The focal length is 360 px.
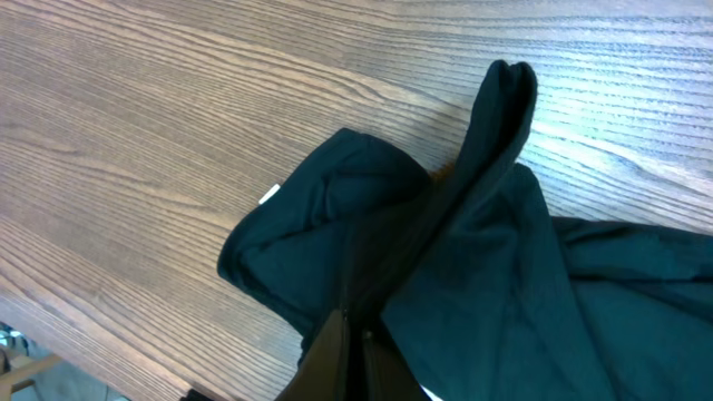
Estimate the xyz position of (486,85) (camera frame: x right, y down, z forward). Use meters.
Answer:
(0.096, -0.087, 0.271)

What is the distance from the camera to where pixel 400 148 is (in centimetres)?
30.0

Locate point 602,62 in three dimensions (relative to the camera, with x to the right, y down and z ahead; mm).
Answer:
(172, -98, 253)

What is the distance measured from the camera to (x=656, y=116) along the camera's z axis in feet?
0.812

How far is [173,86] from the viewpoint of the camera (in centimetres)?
35.5

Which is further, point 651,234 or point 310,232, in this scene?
point 310,232

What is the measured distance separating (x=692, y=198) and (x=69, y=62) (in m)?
0.583

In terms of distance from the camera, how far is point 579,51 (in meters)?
0.256

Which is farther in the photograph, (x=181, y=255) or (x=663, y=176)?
(x=181, y=255)

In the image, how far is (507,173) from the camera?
26.9 centimetres

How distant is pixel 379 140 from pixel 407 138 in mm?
23

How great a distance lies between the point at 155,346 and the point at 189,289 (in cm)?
9.1

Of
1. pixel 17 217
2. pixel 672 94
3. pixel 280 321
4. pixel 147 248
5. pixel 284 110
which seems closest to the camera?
pixel 672 94

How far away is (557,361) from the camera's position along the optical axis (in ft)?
0.881

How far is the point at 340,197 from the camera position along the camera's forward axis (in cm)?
31.0

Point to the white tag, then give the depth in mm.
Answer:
(269,196), 338 mm

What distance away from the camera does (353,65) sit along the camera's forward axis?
0.303m

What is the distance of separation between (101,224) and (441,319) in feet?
1.246
